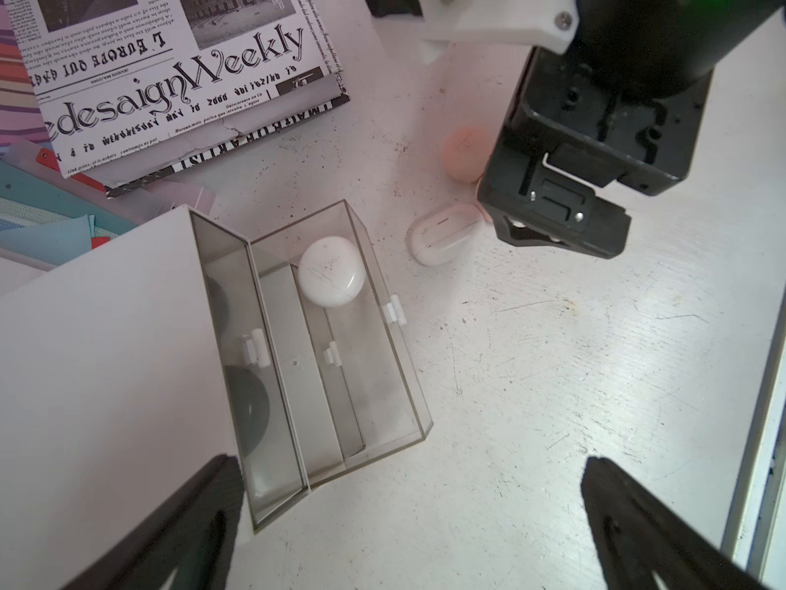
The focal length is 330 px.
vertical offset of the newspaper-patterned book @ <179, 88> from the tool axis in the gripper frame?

Up by 105 mm

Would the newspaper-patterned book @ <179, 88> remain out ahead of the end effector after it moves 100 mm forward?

Yes

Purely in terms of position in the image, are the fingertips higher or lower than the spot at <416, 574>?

Higher

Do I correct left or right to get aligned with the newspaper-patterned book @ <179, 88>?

left

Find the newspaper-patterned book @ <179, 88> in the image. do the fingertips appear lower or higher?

Lower

